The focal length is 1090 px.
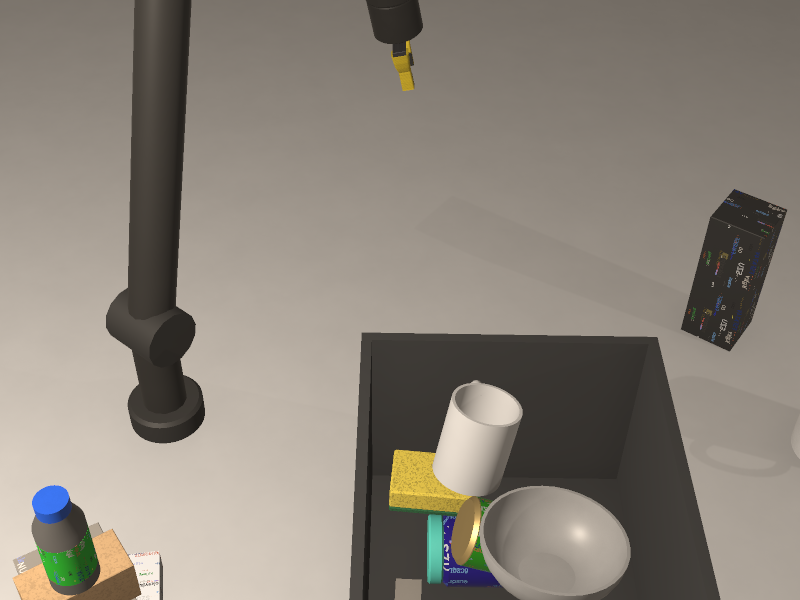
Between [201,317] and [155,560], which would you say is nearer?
[155,560]

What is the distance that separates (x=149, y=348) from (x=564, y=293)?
58.9cm

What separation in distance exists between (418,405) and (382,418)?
0.044 m

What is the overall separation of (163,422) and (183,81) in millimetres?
415

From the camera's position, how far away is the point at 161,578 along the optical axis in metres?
1.124

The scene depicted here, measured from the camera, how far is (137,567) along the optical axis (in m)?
1.114

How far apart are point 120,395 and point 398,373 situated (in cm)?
39.8

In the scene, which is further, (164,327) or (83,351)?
(83,351)

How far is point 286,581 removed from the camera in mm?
1137

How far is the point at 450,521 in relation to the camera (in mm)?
1101

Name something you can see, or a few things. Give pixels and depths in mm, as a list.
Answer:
- box (732, 268): 1322 mm
- mug (474, 442): 1006 mm

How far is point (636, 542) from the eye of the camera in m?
1.134

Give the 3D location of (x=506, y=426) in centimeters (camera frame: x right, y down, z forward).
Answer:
(9.8, 11.7, 100.0)

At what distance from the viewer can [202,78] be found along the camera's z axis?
1.872 metres

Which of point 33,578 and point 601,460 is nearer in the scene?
point 33,578

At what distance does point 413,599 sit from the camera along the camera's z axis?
3.576 feet

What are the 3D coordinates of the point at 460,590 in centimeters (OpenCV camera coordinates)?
(6.3, 30.2, 112.9)

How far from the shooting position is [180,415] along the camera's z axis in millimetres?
1258
